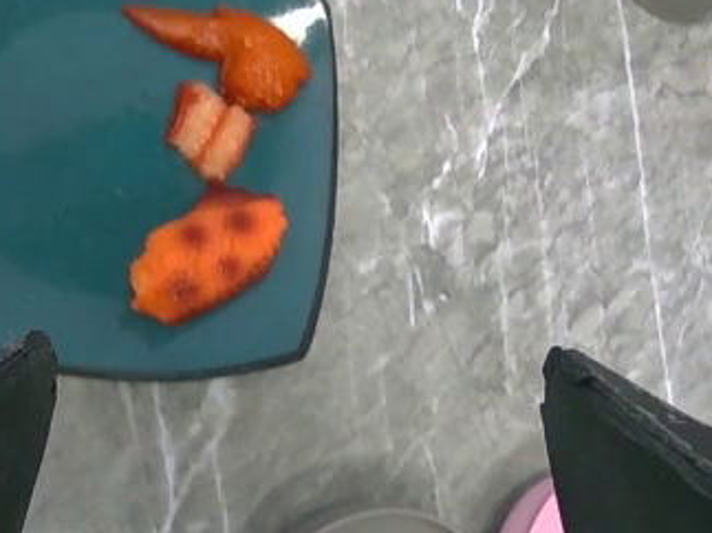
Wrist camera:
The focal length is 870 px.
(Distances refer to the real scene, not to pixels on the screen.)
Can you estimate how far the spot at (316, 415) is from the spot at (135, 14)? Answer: Approximately 18.9 cm.
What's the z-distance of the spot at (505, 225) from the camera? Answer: Approximately 44.6 cm.
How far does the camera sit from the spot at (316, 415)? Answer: Approximately 38.4 cm.
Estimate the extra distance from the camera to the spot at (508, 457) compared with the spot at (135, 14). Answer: Approximately 6.7 cm.
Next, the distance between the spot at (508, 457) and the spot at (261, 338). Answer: Approximately 14.9 cm.
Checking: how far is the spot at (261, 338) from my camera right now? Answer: Approximately 35.4 cm.
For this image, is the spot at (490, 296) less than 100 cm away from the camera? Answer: Yes.
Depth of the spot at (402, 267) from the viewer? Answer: Approximately 41.5 cm.
